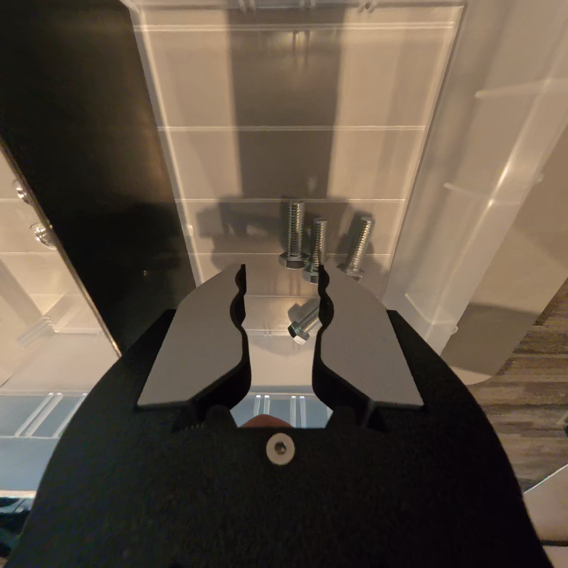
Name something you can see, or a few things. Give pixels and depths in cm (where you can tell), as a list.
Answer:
- black divider [92, 184]: 7.6 cm
- clear plastic bin [430, 184]

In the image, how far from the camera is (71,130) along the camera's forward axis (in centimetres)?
6.9

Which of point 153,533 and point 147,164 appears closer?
point 153,533

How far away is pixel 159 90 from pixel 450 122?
0.13 m

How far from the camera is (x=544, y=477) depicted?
2389 millimetres

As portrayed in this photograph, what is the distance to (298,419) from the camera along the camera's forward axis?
14.7cm

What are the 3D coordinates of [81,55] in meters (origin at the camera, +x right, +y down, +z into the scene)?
(-0.062, -0.069, 0.072)

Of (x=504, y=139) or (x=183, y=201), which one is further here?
(x=183, y=201)

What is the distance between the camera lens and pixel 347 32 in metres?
0.10

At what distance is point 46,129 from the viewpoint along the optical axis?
62mm

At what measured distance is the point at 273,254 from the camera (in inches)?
6.19

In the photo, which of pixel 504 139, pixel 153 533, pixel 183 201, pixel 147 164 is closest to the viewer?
pixel 153 533

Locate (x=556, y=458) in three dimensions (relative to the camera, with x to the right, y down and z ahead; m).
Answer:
(2.454, 1.579, 2.150)

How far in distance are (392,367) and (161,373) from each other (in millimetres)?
67

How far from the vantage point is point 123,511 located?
41 mm

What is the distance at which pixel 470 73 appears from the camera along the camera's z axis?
0.304 ft

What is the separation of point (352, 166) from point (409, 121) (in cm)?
3.1

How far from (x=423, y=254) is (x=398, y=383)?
0.282ft
